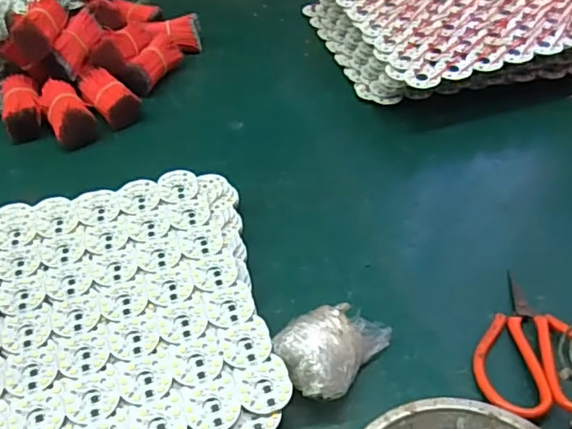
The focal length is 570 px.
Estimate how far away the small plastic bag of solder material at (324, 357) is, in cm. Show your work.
Edges: (357, 314), (294, 387)
True size ~ 6.0 cm
Size in the image = sqrt((357 - 294)**2 + (387 - 314)**2) = 96 px
Distance = focal length * true size / size in the image = 570 * 6.0 / 96 = 35.6 cm
